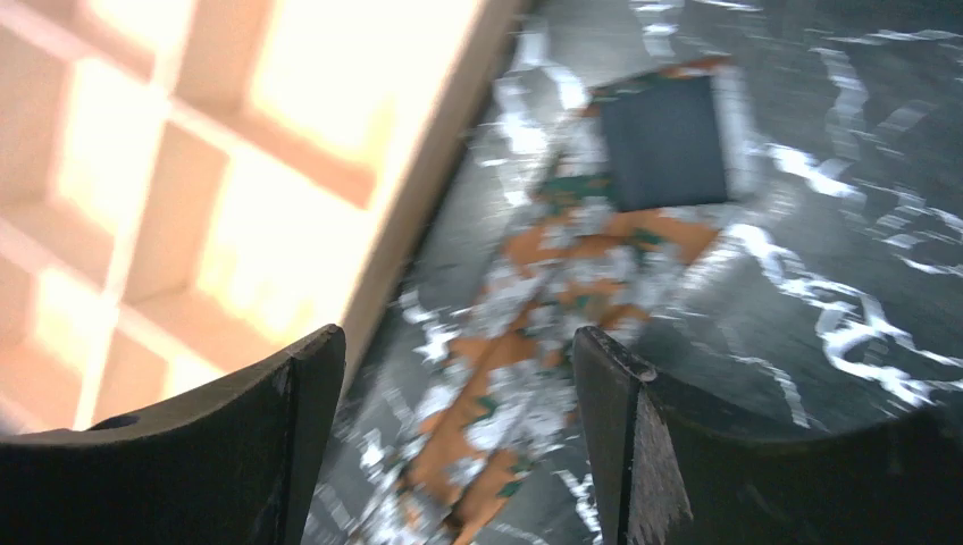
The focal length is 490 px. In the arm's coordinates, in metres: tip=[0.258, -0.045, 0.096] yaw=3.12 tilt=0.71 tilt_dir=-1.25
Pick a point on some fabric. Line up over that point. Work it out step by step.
Fabric: pixel (589, 260)
Spot straight below the gripper: (515, 276)
Gap right in the image ≈ 0.034 m
Gap up in the image ≈ 0.010 m
Image right, in the arm's axes = (cos(yaw), sin(yaw)) = (cos(3.12), sin(3.12)) = (-1.000, 0.022)
Image up, in the arm's axes = (-sin(yaw), cos(yaw)) = (-0.022, -1.000)
Move = gap right · image right + gap up · image up = 0.034 · (-1.000, 0.022) + 0.010 · (-0.022, -1.000) = (-0.034, -0.009) m
New position = tip + move = (0.258, -0.045) + (-0.034, -0.009) = (0.224, -0.054) m
Distance to move = √((-0.034)² + (-0.009)²) = 0.035 m
Already lined up (within 0.02 m)? 0.035 ≥ 0.02, so no
